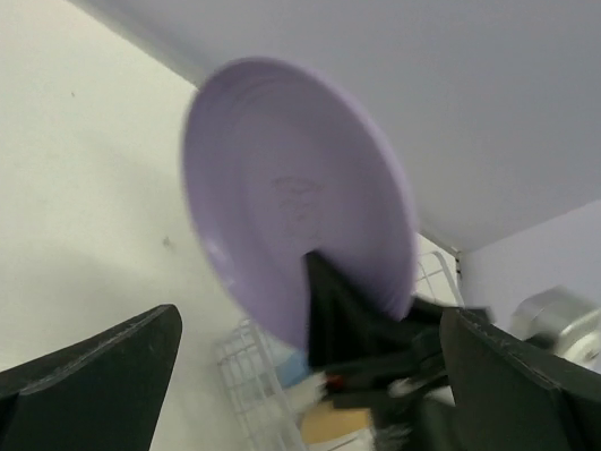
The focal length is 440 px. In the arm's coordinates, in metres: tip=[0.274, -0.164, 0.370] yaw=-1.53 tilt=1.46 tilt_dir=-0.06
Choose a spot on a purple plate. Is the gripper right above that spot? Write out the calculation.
Purple plate: pixel (294, 175)
Going straight down, the gripper lands at: (39, 438)
Error right in the image ≈ 0.040 m
Error up in the image ≈ 0.132 m
Image right, in the arm's axes = (cos(yaw), sin(yaw)) = (cos(-1.53), sin(-1.53)) = (0.041, -0.999)
Image up, in the arm's axes = (-sin(yaw), cos(yaw)) = (0.999, 0.041)
Move = error right * image right + error up * image up = 0.040 * (0.041, -0.999) + 0.132 * (0.999, 0.041) = (0.134, -0.035) m
Target = tip + move = (0.274, -0.164) + (0.134, -0.035) = (0.408, -0.199) m
Length of the move = sqrt(0.134^2 + (-0.035)^2) = 0.138 m
Lined up (within 0.02 m)? 0.138 >= 0.02, so no
